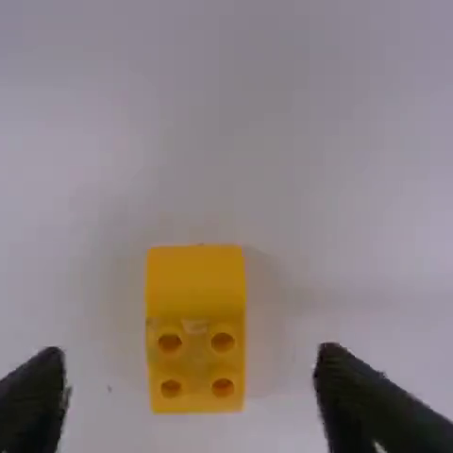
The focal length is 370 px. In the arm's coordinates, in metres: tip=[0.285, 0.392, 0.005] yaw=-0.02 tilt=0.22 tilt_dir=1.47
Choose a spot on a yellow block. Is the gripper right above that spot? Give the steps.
Yellow block: at (195, 283)
Spot straight below the gripper: (191, 341)
Error right in the image: about 0.002 m
Error up in the image: about 0.016 m
Image right, in the arm's axes = (cos(yaw), sin(yaw)) = (cos(-0.02), sin(-0.02)) = (1.000, -0.020)
Image up, in the arm's axes = (-sin(yaw), cos(yaw)) = (0.020, 1.000)
Move = error right * image right + error up * image up = 0.002 * (1.000, -0.020) + 0.016 * (0.020, 1.000) = (0.002, 0.016) m
Goal = tip + move = (0.285, 0.392) + (0.002, 0.016) = (0.287, 0.408) m
Length of the move = sqrt(0.002^2 + 0.016^2) = 0.016 m
Lined up (within 0.02 m)? 0.016 < 0.02, so yes
